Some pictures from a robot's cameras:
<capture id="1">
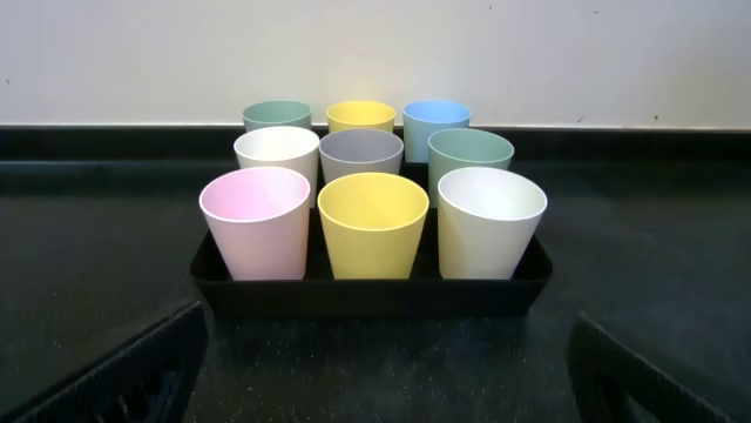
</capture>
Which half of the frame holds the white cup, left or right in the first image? Right.
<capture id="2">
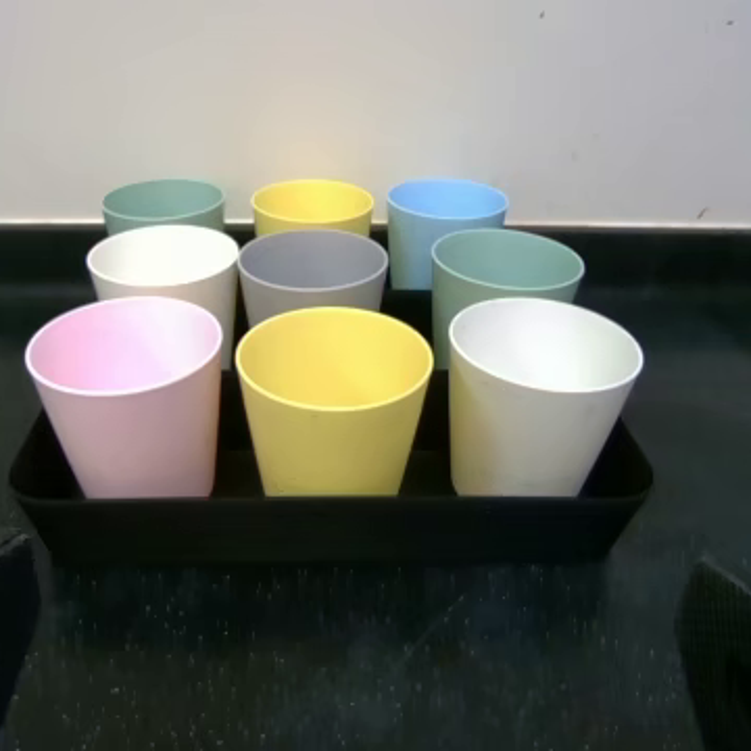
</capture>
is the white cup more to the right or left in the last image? Right.
